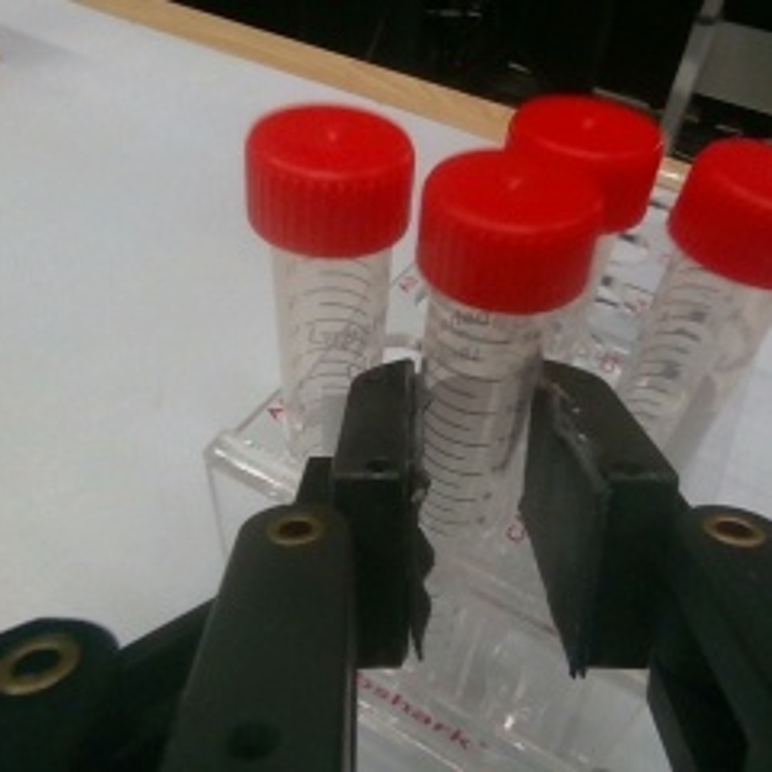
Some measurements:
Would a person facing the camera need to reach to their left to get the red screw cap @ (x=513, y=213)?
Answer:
Yes.
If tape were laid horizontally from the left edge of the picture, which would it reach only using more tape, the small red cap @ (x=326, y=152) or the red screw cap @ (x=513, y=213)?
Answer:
The red screw cap.
